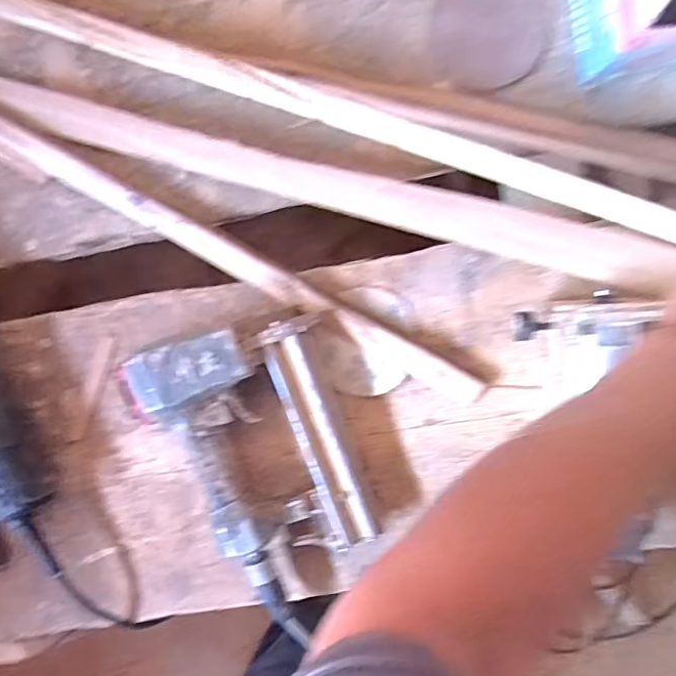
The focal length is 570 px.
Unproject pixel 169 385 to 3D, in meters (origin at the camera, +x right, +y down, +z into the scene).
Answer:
(-0.138, 0.039, 0.464)

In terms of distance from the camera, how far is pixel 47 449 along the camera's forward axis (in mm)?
535

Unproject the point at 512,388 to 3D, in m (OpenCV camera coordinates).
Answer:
(0.155, 0.046, 0.511)

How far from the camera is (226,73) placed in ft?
1.51

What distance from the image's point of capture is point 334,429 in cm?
49.4

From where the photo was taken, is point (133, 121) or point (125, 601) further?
point (125, 601)

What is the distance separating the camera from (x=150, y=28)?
496 millimetres

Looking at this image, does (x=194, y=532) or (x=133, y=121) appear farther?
(x=194, y=532)

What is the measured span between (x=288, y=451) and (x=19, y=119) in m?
0.37

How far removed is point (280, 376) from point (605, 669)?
1288 millimetres

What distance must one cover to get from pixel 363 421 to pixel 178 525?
0.21 meters

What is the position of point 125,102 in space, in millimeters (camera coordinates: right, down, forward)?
(-189, -208, 516)

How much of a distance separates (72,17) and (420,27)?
0.29m

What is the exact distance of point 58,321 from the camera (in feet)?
1.73

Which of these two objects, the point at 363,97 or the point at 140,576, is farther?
the point at 140,576

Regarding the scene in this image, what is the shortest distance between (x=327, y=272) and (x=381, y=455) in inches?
6.91

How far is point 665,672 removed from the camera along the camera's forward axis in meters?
1.26

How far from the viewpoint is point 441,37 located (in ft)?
1.60

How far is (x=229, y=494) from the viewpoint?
0.49 meters

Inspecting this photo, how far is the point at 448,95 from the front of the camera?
1.606 feet

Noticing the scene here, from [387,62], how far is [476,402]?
301mm
